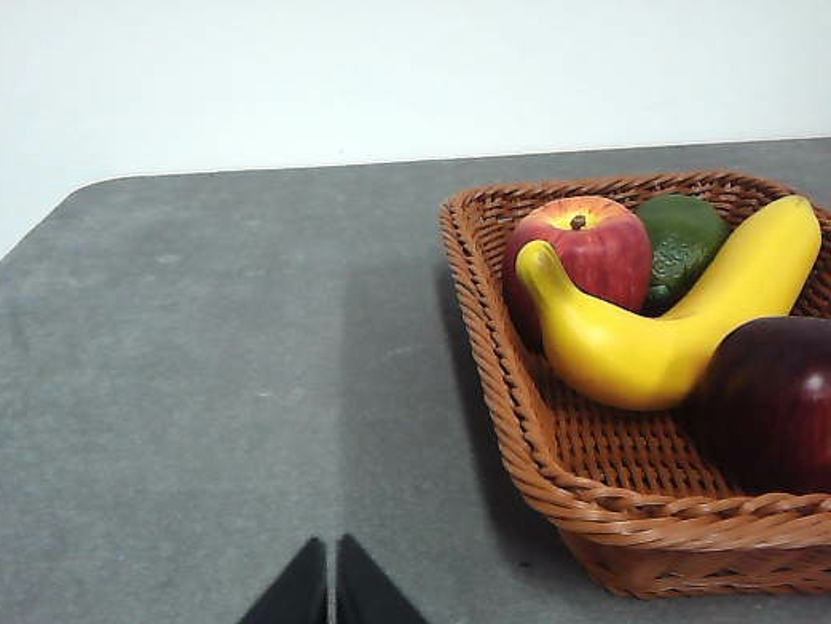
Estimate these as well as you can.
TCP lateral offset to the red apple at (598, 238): right by 12.1 centimeters
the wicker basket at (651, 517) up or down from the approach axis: down
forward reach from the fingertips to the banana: 16.9 centimeters
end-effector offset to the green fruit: right by 18.0 centimeters, up by 1.4 centimeters, forward by 26.9 centimeters
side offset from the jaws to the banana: right by 11.6 centimeters
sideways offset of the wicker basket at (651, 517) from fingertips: right by 8.9 centimeters
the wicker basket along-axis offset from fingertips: 7.4 centimeters
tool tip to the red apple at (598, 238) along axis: 23.0 centimeters
